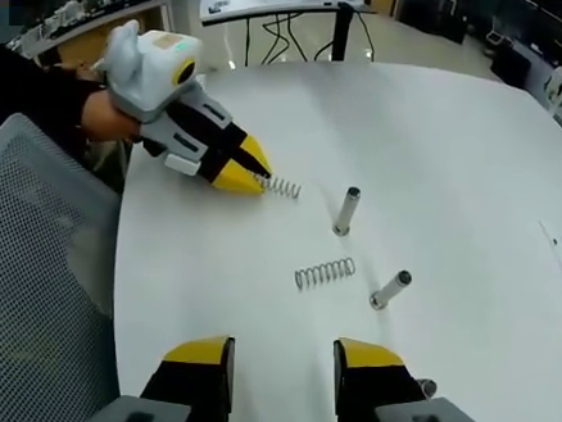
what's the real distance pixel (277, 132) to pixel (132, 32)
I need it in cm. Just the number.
23.0
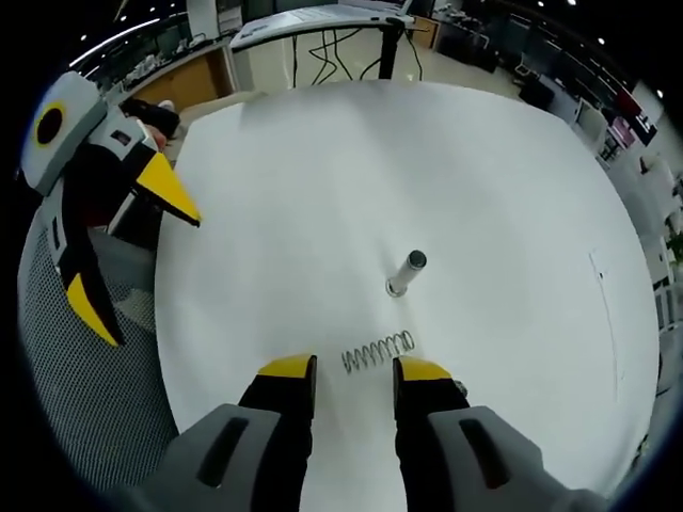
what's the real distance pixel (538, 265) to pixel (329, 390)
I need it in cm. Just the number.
25.3
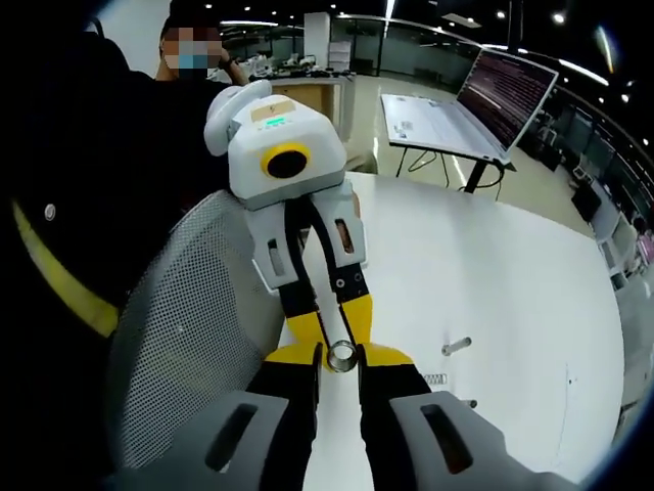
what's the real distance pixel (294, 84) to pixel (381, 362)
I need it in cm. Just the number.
213.2
